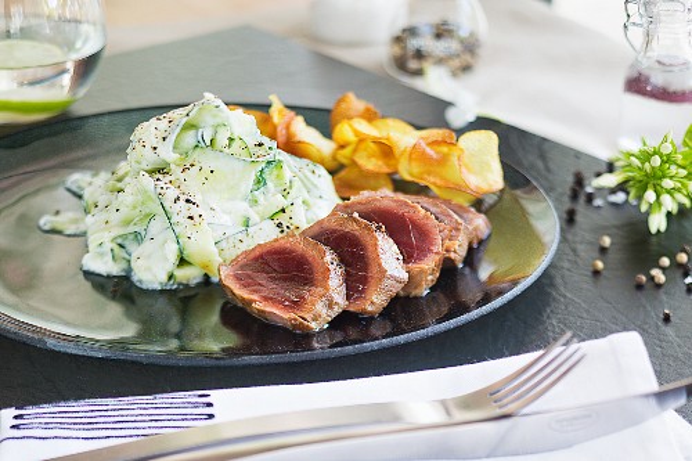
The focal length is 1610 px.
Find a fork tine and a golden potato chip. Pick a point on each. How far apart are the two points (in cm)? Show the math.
Fork tine: at (526, 367), depth ≈ 58.2 cm
Golden potato chip: at (301, 136), depth ≈ 76.9 cm
Difference across the image ≈ 12.9 cm
Depth difference = 76.9 - 58.2 = 18.7 cm
Total distance = √(difference across the image² + depth difference²) = √(12.9² + 18.7²) = 22.7 cm
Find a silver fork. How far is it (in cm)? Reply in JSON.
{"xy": [354, 416], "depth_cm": 56.0}
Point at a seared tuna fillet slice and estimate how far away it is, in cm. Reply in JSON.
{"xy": [288, 283], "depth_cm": 64.6}
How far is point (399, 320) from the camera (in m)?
0.64
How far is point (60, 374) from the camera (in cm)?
62.5
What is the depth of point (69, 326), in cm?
63.3
